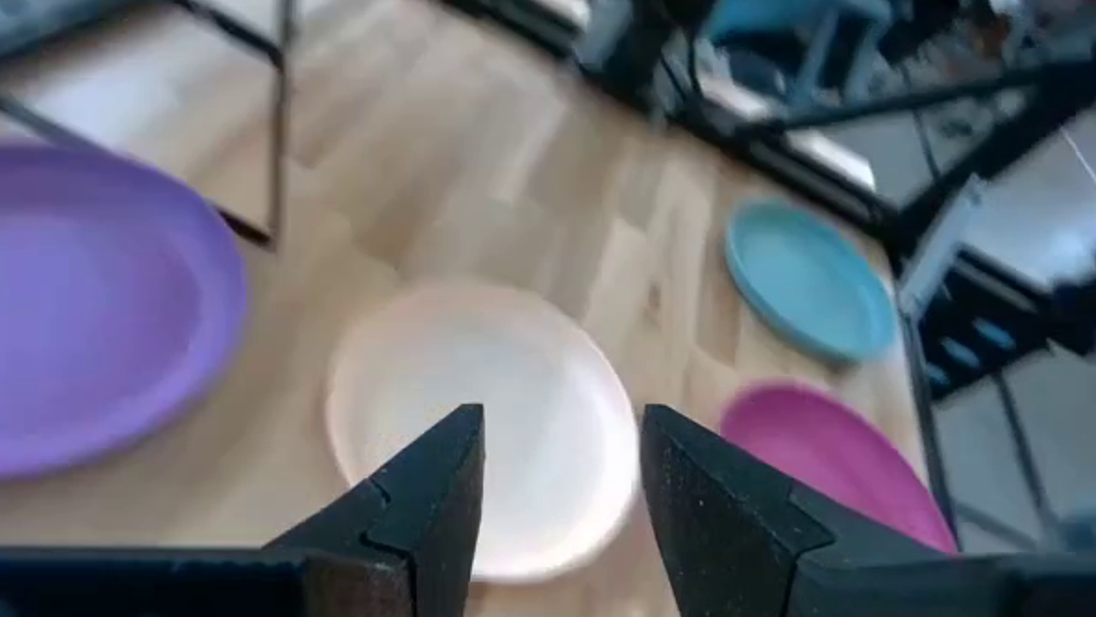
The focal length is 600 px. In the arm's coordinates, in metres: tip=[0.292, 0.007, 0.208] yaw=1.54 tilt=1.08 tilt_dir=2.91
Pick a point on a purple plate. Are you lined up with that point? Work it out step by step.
Purple plate: at (82, 273)
Where the gripper would land if lowered vertically: below the picture
Gap right in the picture ≈ -0.184 m
Gap up in the picture ≈ 0.171 m
Picture right, in the arm's axes = (cos(yaw), sin(yaw)) = (cos(1.54), sin(1.54)) = (0.031, 1.000)
Picture up, in the arm's axes = (-sin(yaw), cos(yaw)) = (-1.000, 0.031)
Move = gap right × picture right + gap up × picture up = -0.184 × (0.031, 1.000) + 0.171 × (-1.000, 0.031) = (-0.177, -0.179) m
New position = tip + move = (0.292, 0.007) + (-0.177, -0.179) = (0.115, -0.172) m
Distance to move = √((-0.177)² + (-0.179)²) = 0.252 m
Lined up (within 0.02 m)? 0.252 ≥ 0.02, so no
